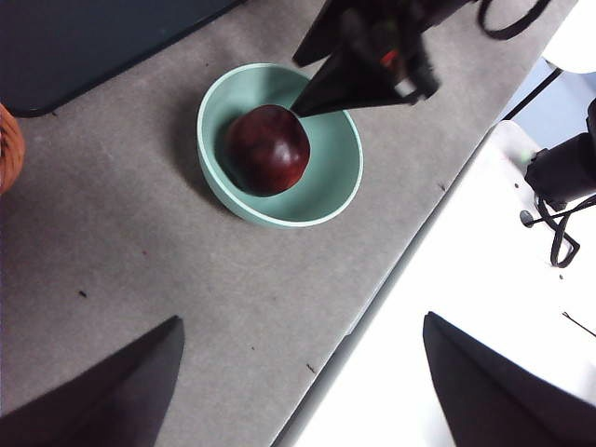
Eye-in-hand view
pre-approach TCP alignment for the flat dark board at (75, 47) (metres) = 0.160 left, 0.082 up
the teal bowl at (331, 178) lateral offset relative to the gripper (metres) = 0.019 right
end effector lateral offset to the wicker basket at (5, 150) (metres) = 0.146 left
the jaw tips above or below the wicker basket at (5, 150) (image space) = below
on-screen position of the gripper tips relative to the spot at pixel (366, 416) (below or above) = above
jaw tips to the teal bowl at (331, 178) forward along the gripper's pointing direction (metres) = 0.214
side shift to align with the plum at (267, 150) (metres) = 0.026 left
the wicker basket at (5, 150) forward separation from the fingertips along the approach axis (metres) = 0.100
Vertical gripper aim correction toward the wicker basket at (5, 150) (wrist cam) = up
